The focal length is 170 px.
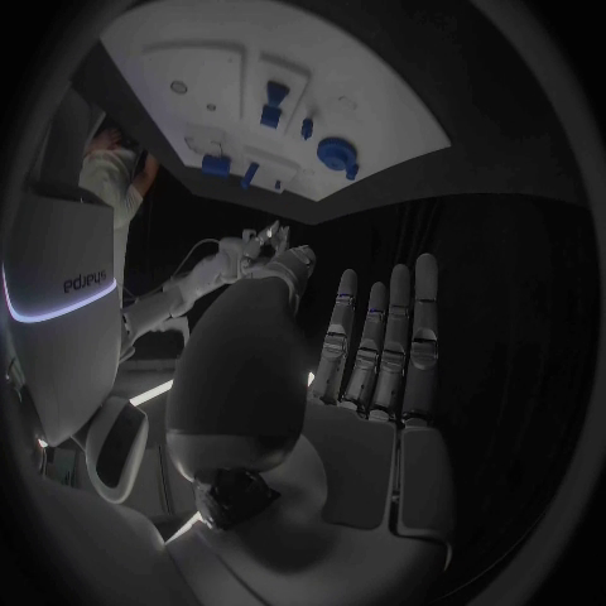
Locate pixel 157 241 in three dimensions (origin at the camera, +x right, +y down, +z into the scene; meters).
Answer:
(-1.177, -0.396, 1.022)

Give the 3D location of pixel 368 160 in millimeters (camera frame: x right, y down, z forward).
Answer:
(96, -179, 222)

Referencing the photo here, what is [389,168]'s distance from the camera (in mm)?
218

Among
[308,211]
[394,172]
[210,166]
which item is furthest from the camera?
[308,211]

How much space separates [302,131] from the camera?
16.2 cm

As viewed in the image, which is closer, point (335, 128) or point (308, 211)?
point (335, 128)

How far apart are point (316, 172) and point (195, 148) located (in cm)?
23.5

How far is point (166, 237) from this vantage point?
102.1cm

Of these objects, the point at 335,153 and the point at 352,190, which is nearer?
the point at 335,153

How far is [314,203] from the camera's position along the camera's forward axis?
49.6 centimetres

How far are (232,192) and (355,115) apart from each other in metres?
0.528

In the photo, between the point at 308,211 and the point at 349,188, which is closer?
the point at 349,188

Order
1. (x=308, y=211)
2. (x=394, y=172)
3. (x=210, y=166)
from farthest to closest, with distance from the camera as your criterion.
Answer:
(x=308, y=211) → (x=210, y=166) → (x=394, y=172)

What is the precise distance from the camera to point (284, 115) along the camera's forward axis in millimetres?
161

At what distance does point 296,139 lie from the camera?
0.218 m

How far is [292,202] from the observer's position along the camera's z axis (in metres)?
0.539

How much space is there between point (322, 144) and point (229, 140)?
166 mm

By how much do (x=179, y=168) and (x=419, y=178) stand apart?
57.7 cm

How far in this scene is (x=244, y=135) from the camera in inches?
8.55

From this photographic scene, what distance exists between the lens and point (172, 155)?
279 millimetres

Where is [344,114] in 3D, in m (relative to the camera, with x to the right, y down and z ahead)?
(0.044, -0.176, 0.150)

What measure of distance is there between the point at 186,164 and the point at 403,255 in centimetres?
96.4

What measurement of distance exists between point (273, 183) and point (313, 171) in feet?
0.399
